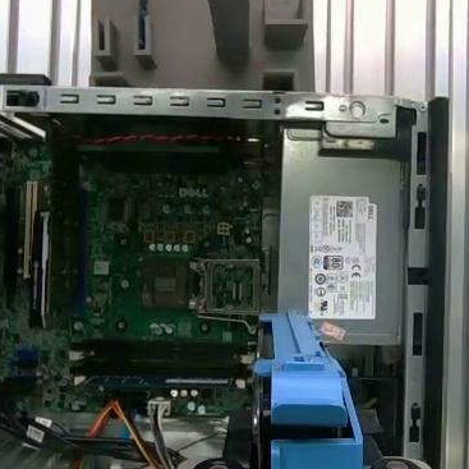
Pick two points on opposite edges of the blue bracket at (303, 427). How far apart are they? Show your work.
Actual size ≈ 2.1 cm
Edge pixels: (272, 431), (358, 422)
Apparent size = sqrt((358 - 272)^2 + (431 - 422)^2) = 86 px
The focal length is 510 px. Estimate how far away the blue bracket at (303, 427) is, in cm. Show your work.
Distance = focal length * actual size / apparent size = 510 * 2.1 / 86 = 12.5 cm
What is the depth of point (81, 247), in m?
0.448
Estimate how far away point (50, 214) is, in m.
0.386
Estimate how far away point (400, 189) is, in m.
0.322
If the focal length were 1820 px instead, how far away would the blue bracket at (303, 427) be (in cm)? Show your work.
Distance = focal length * actual size / apparent size = 1820 * 2.1 / 86 = 44.4 cm
